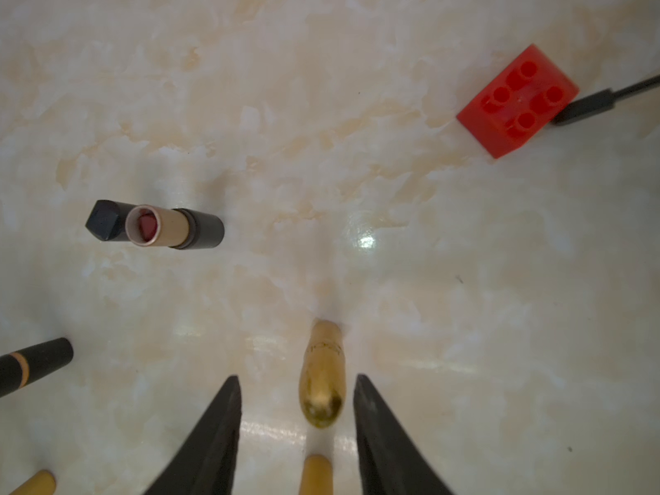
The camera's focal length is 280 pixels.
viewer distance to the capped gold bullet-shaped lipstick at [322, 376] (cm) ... 10.7
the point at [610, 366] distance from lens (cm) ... 16.6
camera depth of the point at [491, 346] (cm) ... 16.7
